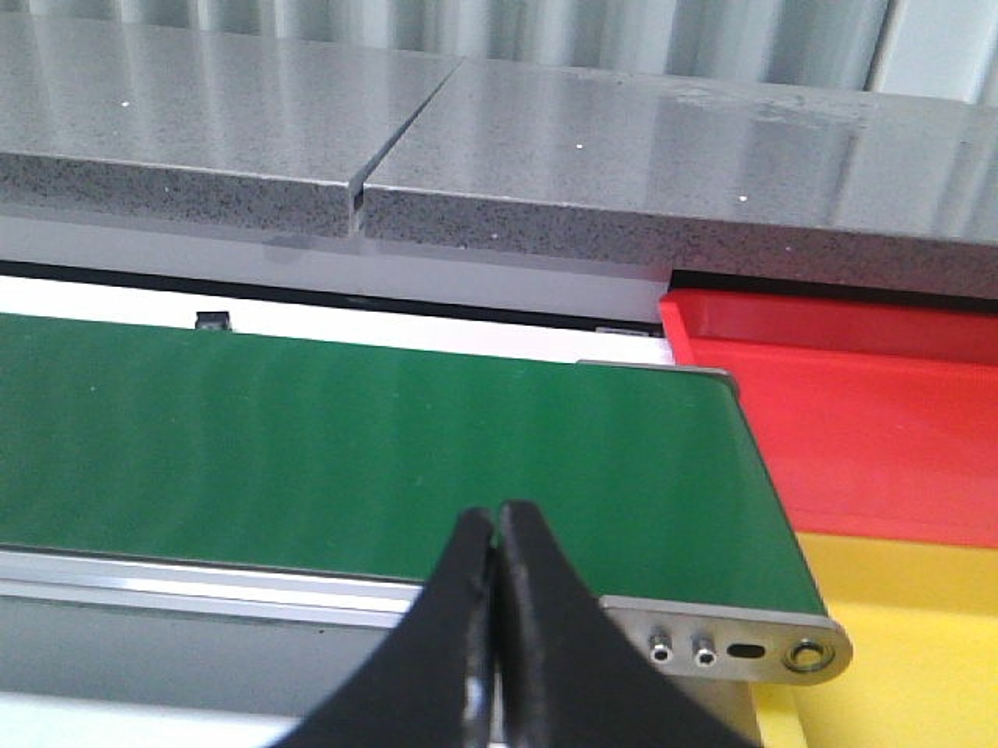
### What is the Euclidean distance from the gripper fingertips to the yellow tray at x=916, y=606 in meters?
0.299 metres

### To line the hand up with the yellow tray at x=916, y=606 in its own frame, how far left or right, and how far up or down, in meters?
0.181 metres right / 0.152 metres down

